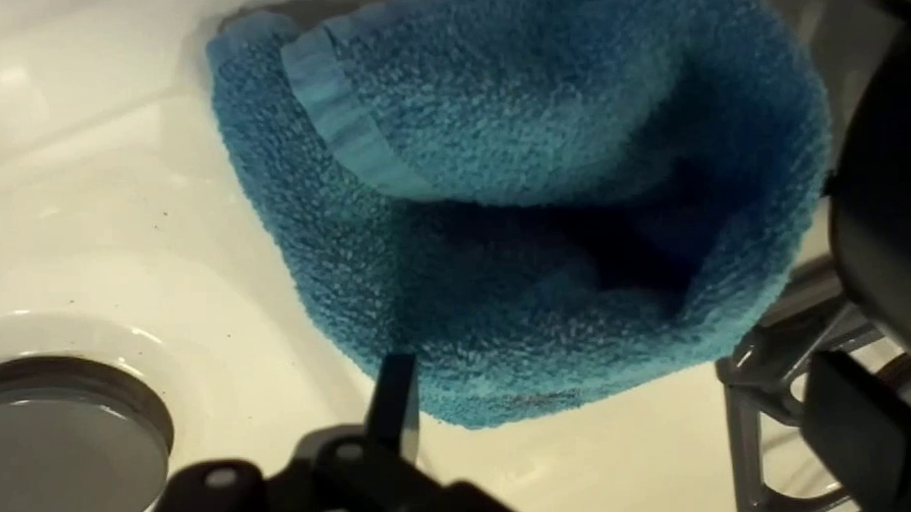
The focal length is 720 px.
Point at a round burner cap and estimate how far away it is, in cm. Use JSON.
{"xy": [46, 472], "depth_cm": 26.8}
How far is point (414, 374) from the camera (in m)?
0.145
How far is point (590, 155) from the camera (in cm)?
18.9
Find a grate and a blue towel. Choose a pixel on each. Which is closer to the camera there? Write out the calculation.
Grate: at (740, 450), depth ≈ 40.2 cm
Blue towel: at (512, 157), depth ≈ 18.5 cm
Depths: 18.5 < 40.2
Closer: blue towel
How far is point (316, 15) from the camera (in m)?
0.208
